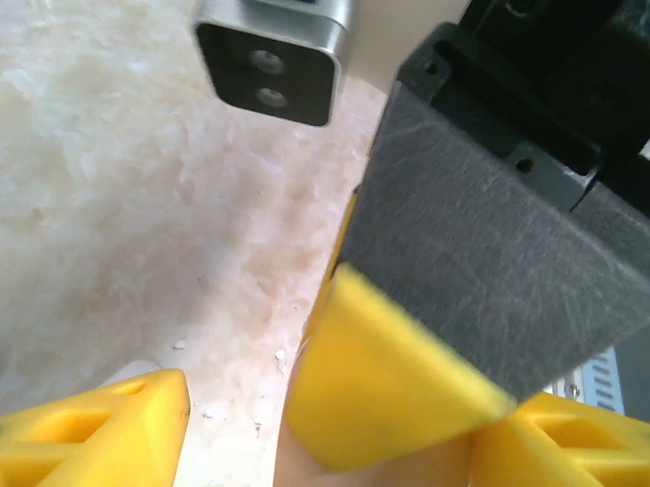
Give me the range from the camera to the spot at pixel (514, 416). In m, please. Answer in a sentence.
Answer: The z-distance from the camera to the spot at pixel (514, 416) is 0.067m.
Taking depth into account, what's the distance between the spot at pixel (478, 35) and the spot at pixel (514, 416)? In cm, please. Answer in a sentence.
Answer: The actual distance between the spot at pixel (478, 35) and the spot at pixel (514, 416) is close to 7.3cm.
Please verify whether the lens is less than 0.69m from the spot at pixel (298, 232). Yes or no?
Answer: yes
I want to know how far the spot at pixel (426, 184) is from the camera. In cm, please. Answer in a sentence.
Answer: The estimated depth of the spot at pixel (426, 184) from the camera is 6.7cm.
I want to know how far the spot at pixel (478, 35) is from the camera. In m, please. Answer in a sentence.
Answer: The camera sees the spot at pixel (478, 35) at a depth of 0.081m.
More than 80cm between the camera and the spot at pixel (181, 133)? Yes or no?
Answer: no
